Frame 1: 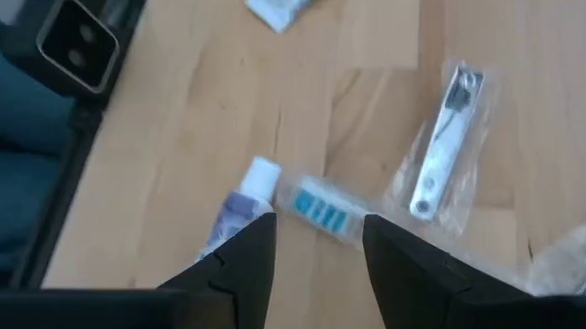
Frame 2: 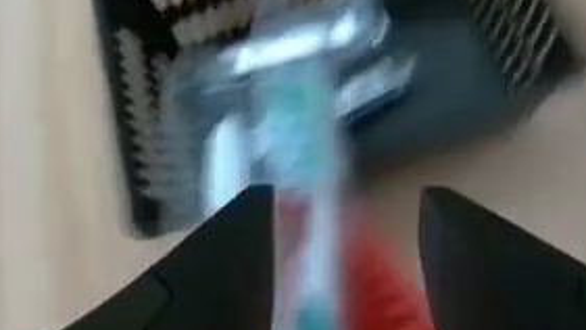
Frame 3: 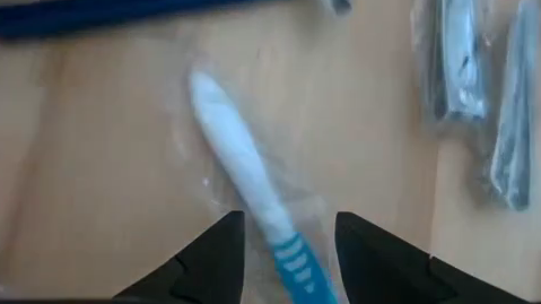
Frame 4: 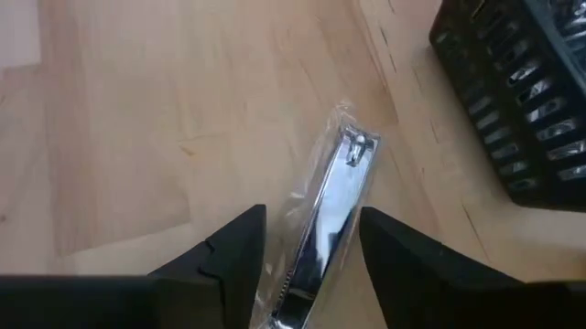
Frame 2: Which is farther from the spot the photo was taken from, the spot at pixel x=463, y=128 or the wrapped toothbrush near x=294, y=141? spot at pixel x=463, y=128
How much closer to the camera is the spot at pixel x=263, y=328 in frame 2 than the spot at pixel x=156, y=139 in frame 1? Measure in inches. 4.2
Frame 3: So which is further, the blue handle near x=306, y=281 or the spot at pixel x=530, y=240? spot at pixel x=530, y=240
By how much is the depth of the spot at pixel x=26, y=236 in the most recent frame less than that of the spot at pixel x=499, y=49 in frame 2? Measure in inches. 6.1
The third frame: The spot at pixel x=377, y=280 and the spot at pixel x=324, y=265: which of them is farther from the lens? spot at pixel x=324, y=265
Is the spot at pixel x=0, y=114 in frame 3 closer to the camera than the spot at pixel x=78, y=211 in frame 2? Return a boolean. True
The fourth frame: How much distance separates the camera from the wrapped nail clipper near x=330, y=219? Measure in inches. 4.3
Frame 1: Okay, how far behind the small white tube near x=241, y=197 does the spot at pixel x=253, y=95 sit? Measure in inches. 1.6
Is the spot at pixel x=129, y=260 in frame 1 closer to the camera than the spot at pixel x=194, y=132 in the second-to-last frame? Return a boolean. False
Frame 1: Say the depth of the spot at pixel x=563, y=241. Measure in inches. 5.6
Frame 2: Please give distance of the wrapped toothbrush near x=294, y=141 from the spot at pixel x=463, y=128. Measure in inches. 2.8
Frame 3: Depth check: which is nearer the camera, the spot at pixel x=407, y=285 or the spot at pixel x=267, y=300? spot at pixel x=407, y=285
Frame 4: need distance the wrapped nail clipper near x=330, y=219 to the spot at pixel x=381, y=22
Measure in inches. 3.9
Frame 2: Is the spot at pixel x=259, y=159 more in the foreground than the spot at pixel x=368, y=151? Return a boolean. True
